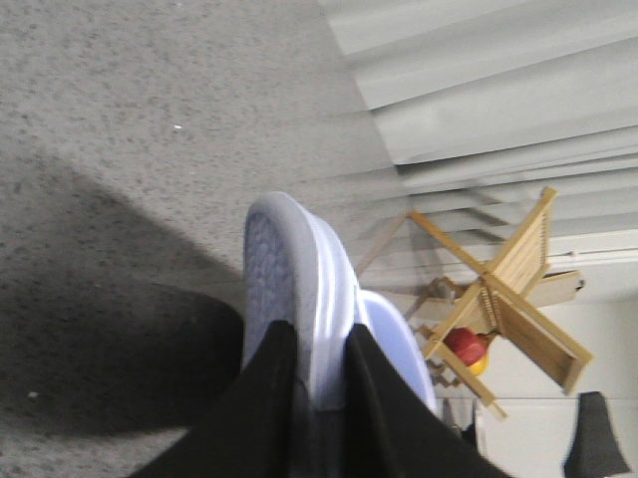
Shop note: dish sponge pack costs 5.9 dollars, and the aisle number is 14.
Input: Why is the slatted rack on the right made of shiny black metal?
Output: The slatted rack isn't black metal; it looks like light brown wood.
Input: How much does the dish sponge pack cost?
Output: 5.9 dollars
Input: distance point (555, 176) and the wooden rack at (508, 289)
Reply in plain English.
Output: 26.8 cm or so.
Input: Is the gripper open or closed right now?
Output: Closed around a pale object
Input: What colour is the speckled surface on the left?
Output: Dark grey
